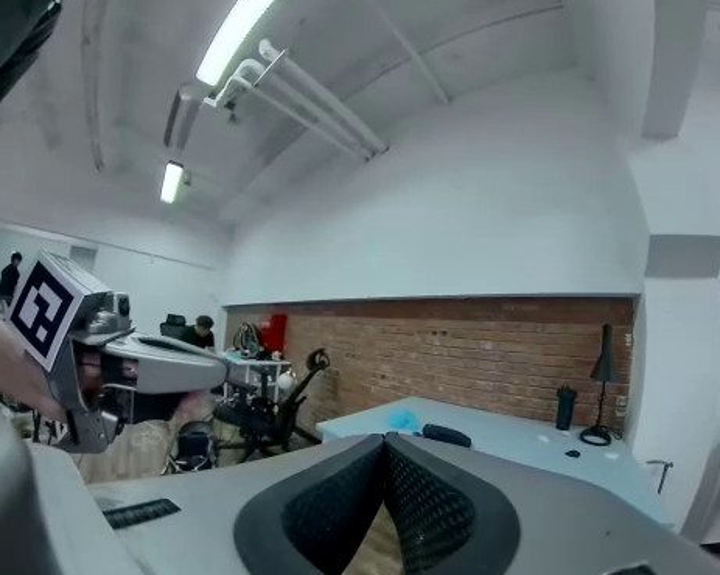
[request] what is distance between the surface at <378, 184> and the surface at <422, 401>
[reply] about 5.5 ft
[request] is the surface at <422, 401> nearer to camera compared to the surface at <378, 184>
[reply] yes
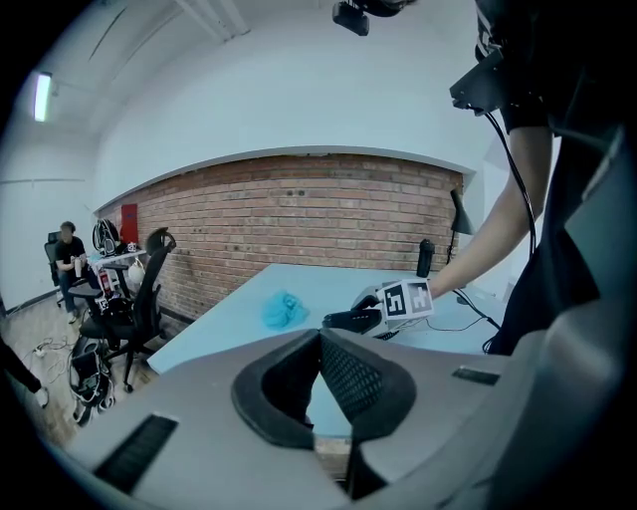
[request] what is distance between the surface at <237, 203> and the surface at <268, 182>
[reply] about 0.8 ft
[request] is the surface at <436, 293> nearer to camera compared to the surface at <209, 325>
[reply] yes
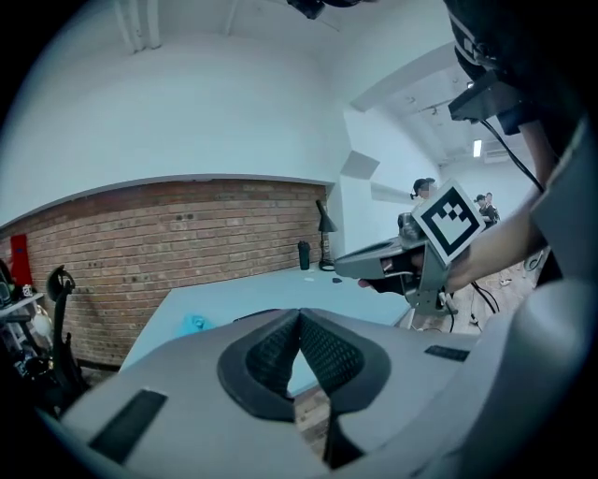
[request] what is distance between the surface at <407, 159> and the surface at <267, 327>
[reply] about 10.2 ft
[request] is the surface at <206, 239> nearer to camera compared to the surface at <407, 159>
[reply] yes
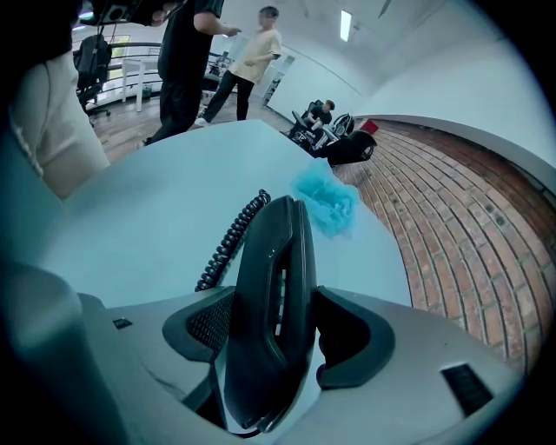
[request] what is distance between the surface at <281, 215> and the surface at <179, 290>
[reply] about 0.4 ft
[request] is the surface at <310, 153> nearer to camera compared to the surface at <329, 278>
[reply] no
